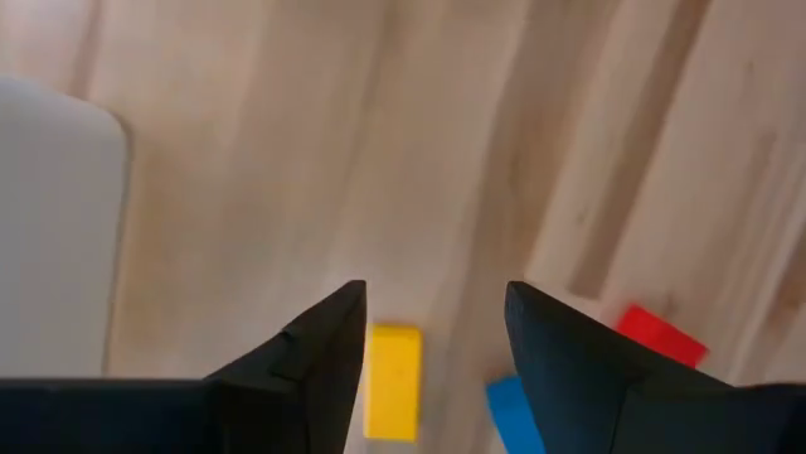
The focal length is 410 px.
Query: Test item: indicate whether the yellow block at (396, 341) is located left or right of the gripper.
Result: left
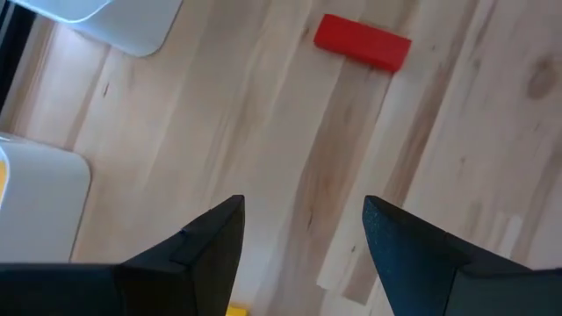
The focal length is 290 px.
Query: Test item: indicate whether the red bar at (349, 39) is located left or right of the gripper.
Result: right
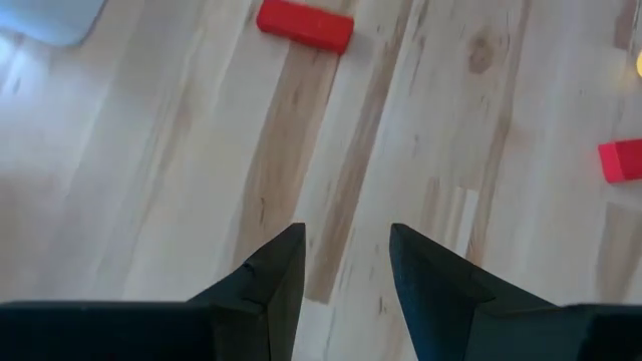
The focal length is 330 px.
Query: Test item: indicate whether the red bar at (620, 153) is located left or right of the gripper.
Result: right
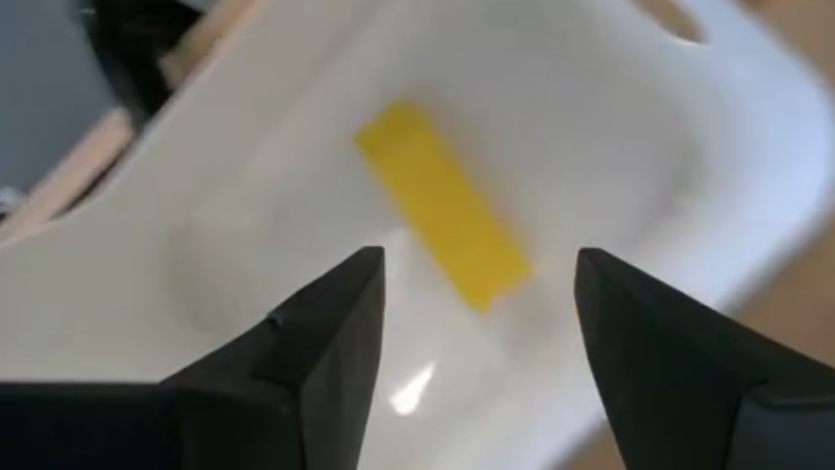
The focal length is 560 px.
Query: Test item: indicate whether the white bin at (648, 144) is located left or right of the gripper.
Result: right
